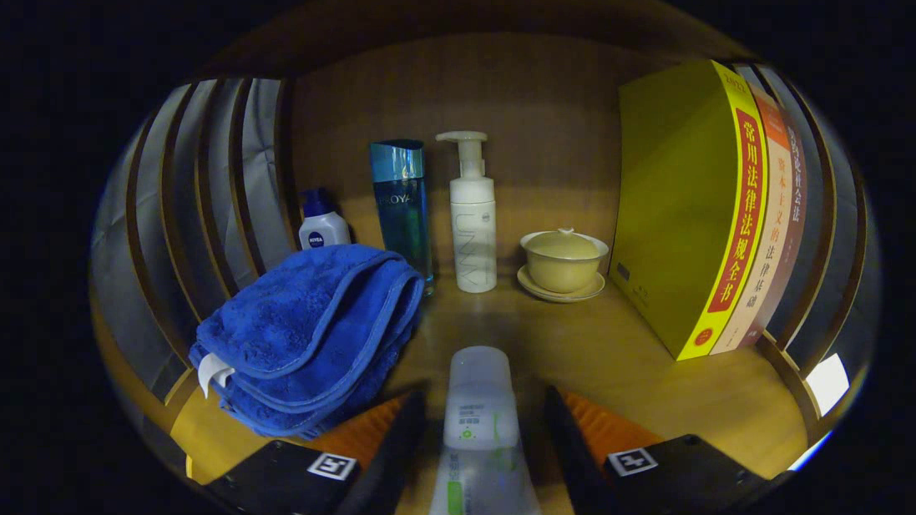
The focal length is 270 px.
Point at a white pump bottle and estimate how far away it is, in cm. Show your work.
Pixel: (473, 217)
Endpoints: (451, 214), (495, 207)
Size in the image = √((495 − 451)² + (214 − 207)²) = 45 px
Actual size ≈ 4.3 cm
Depth = focal length × actual size / size in the image = 270 × 4.3 / 45 = 25.8 cm
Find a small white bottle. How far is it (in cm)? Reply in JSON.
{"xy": [324, 227], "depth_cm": 26.6}
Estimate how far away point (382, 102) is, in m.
0.22
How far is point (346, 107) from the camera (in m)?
0.22
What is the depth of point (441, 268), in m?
0.33
